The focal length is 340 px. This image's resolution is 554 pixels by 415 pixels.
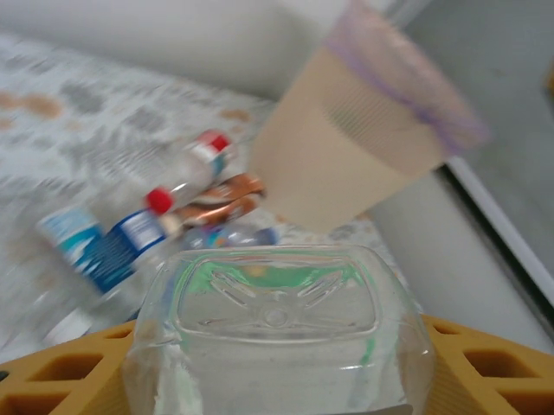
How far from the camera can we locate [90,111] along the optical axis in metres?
0.47

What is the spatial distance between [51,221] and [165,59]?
464mm

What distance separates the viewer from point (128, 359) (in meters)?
0.07

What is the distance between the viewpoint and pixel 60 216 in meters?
0.31

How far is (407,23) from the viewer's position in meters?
0.79

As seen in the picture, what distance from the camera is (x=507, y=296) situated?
2.369 ft

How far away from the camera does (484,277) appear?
75.2 centimetres

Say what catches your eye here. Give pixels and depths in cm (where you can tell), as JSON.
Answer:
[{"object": "bin", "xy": [347, 163], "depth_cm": 48.3}, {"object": "clear plastic bottle", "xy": [277, 338]}]

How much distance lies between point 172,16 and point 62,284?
48.9 cm

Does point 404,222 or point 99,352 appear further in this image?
point 404,222

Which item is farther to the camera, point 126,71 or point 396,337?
point 126,71

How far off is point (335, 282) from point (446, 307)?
87.1 centimetres

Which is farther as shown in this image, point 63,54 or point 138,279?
point 63,54

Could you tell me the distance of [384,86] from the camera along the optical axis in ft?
1.30

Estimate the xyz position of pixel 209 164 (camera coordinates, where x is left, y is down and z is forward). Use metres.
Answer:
(0.089, -0.060, 0.472)

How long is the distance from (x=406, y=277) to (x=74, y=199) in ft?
2.56

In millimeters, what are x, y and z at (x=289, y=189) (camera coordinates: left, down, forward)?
(-26, -29, 544)

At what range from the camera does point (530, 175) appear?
67.2cm
